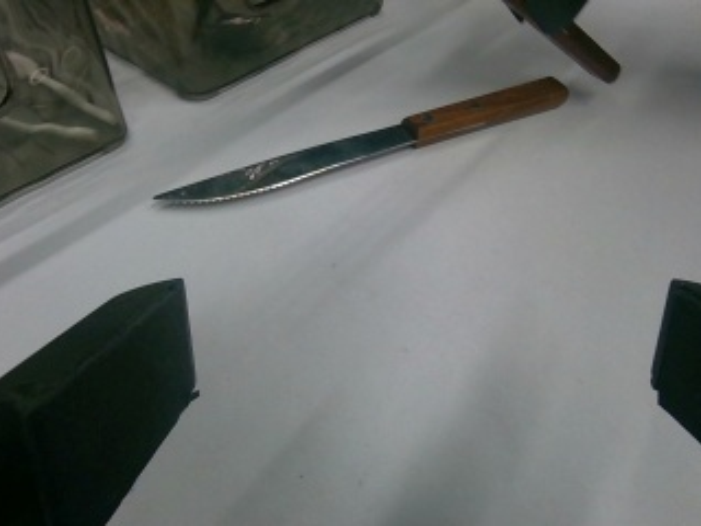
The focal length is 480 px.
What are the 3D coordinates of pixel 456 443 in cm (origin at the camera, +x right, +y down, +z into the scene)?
(3.1, 5.2, 13.5)

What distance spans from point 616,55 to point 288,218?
0.833ft

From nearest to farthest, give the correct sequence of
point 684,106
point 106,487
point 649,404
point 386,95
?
point 106,487
point 649,404
point 386,95
point 684,106

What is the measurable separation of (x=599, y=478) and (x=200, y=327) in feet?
0.414

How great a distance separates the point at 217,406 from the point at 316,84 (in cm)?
16.6

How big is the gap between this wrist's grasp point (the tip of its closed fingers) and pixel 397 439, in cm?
4.8

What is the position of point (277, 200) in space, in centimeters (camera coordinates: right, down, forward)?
(-2.8, -2.4, 18.6)

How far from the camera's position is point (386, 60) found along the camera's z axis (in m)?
0.259

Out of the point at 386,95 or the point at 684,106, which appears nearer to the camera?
the point at 386,95

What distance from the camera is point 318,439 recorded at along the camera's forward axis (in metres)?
0.132

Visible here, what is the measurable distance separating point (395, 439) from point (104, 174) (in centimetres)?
14.5

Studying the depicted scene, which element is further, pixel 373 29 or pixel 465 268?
pixel 373 29

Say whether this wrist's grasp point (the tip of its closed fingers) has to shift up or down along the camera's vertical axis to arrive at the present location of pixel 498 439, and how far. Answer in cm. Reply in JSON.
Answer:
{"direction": "down", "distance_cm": 4.4}

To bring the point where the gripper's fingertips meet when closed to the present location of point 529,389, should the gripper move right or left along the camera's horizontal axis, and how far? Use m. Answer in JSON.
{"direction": "right", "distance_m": 0.040}

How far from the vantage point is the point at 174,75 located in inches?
8.35

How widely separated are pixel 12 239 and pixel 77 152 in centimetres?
4.0

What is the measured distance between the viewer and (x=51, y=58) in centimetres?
15.8

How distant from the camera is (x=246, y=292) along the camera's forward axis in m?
0.160

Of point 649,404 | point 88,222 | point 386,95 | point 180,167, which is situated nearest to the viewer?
point 649,404

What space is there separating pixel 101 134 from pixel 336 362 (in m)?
0.128

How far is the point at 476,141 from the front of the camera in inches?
8.78

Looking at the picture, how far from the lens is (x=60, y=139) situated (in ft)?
0.577

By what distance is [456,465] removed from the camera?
0.131 m

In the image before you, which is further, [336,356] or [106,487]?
[336,356]

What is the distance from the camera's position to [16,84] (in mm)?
154

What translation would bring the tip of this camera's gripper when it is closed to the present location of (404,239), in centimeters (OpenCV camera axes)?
(0.4, -1.6, 6.7)

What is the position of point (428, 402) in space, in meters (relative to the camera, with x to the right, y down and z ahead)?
(0.023, 0.042, 0.142)
